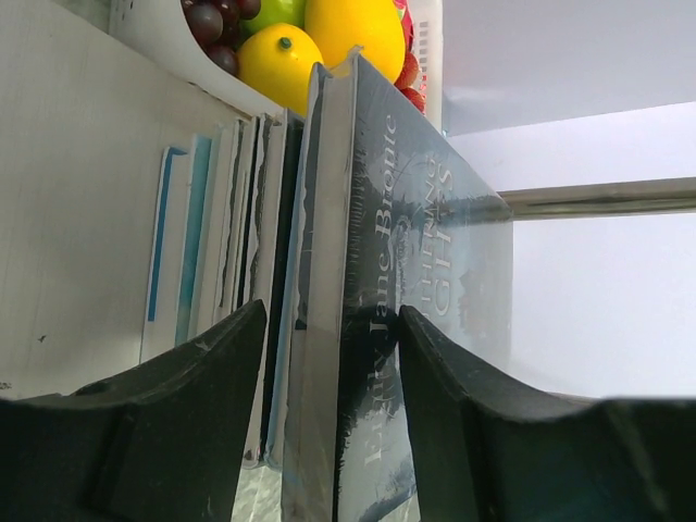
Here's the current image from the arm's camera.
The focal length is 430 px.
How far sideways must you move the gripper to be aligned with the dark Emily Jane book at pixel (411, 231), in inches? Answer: Roughly 1.2 in to the right.
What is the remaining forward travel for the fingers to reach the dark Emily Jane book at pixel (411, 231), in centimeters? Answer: Around 3.4 cm forward.
